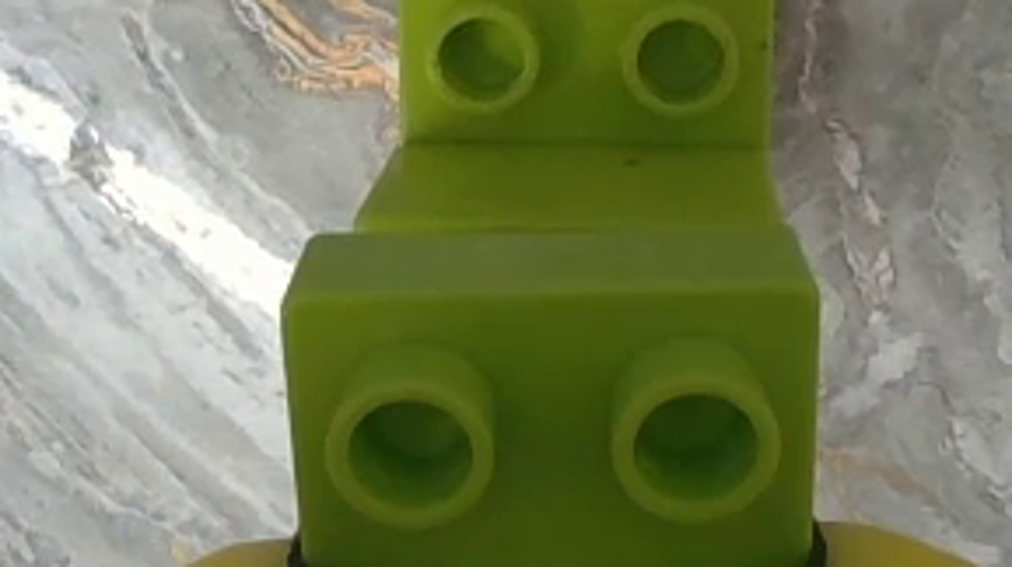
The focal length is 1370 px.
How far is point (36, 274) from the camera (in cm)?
21.2
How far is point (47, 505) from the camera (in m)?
0.224
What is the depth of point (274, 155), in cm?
20.3
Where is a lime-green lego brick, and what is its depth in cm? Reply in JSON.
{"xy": [548, 460], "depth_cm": 8.3}
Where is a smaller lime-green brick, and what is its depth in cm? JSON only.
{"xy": [586, 54], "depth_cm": 11.2}
